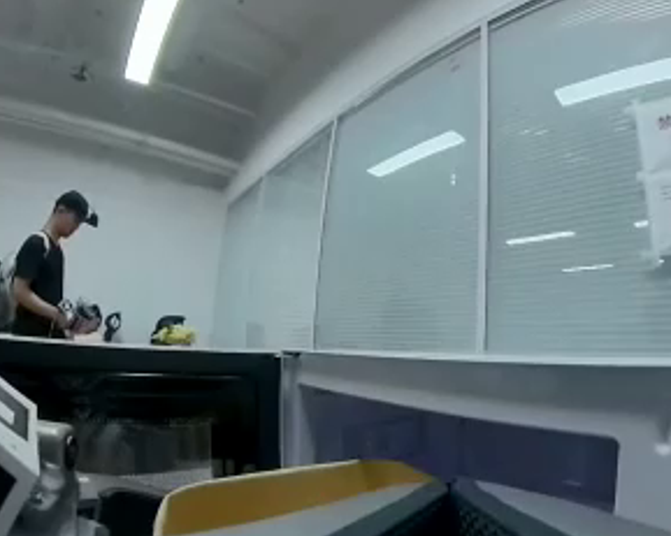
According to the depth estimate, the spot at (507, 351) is 902 mm from the camera.
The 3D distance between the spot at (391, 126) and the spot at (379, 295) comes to 805 mm.
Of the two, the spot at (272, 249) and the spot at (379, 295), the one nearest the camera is the spot at (379, 295).
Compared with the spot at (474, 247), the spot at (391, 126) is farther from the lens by 540 mm.
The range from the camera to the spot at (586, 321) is 723 mm.
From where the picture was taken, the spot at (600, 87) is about 793 mm away.
